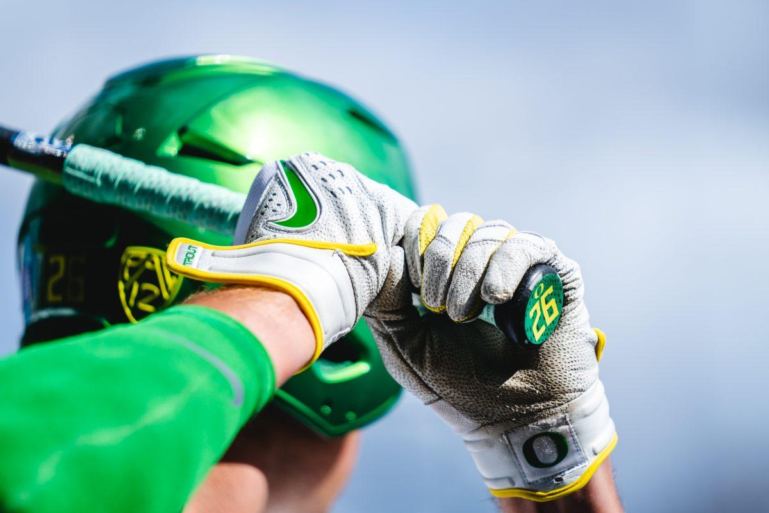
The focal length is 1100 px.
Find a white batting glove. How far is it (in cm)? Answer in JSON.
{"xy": [489, 371], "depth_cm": 66.7}
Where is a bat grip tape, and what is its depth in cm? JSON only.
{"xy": [150, 189], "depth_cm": 70.4}
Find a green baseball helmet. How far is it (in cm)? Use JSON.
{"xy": [213, 151], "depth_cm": 83.0}
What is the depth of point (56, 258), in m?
0.84
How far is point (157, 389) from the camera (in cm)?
42.0
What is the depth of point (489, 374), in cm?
66.6
